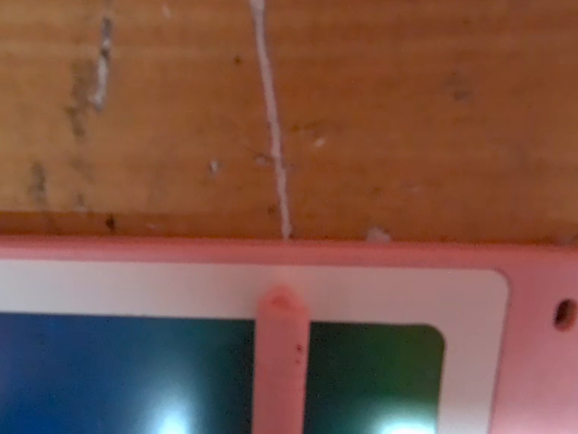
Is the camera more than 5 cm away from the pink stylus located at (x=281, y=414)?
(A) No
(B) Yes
B
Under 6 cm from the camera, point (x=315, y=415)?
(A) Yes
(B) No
B
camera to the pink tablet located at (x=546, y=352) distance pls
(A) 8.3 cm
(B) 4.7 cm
A
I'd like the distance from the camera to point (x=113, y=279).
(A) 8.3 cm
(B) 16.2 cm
A
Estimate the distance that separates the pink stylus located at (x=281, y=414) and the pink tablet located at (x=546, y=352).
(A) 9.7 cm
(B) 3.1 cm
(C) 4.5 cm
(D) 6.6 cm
C
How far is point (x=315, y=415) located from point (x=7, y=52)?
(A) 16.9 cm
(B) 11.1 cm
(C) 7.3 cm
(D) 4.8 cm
C
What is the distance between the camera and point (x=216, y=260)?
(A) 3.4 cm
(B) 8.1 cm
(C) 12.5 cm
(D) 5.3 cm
B
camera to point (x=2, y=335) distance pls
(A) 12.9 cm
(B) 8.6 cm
B
